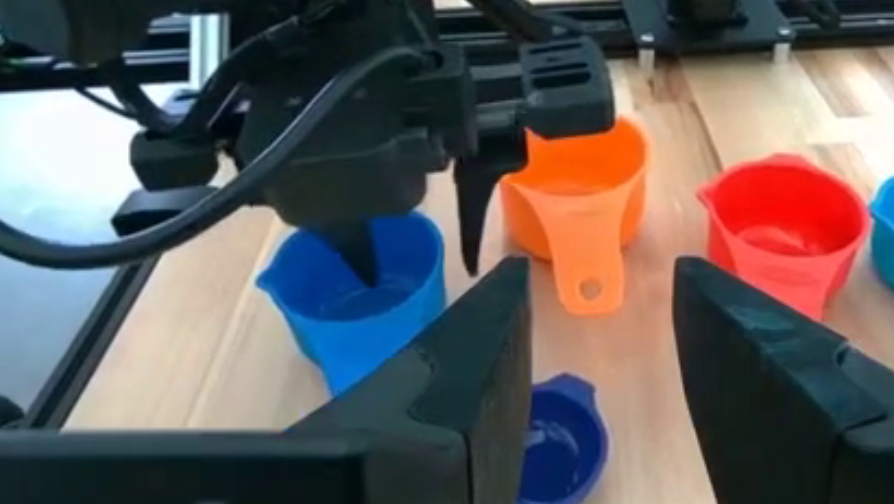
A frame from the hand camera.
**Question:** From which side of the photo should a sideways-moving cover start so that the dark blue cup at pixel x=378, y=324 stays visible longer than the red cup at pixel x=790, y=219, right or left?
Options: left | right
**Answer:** right

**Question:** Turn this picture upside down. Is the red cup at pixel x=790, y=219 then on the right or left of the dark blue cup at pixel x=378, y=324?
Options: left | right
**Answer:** left

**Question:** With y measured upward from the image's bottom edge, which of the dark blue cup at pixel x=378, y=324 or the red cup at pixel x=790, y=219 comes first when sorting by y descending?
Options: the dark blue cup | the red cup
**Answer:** the red cup

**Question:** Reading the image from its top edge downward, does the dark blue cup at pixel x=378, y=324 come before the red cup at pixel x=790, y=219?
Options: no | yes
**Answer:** no

